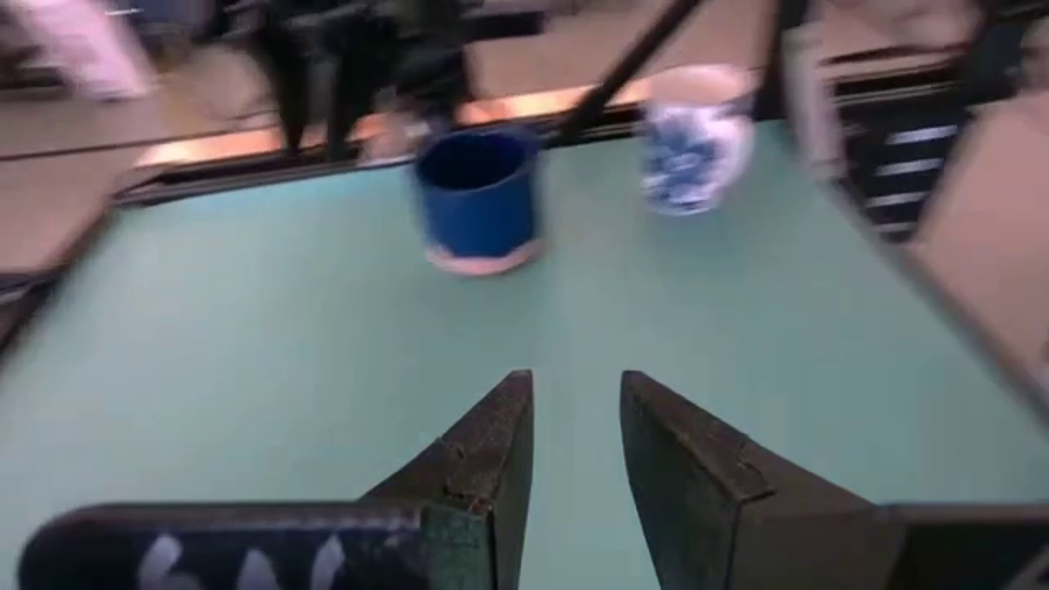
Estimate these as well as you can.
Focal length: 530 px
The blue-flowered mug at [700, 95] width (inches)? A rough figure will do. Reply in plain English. The real width of the blue-flowered mug at [700, 95] is roughly 3 in.
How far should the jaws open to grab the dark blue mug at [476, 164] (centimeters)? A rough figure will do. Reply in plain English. The real width of the dark blue mug at [476, 164] is roughly 9 cm.
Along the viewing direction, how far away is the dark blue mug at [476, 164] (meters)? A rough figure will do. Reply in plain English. From the viewpoint of this photo, the dark blue mug at [476, 164] is 0.46 m away.
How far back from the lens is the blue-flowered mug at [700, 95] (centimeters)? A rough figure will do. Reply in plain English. Measured from the camera, the blue-flowered mug at [700, 95] is 42 cm away.
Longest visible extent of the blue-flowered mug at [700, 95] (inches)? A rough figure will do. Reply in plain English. The true length of the blue-flowered mug at [700, 95], not its pixel size, is 5 in.
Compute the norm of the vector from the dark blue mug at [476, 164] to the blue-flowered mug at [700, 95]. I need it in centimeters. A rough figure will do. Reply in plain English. The distance from the dark blue mug at [476, 164] to the blue-flowered mug at [700, 95] is 19 cm.
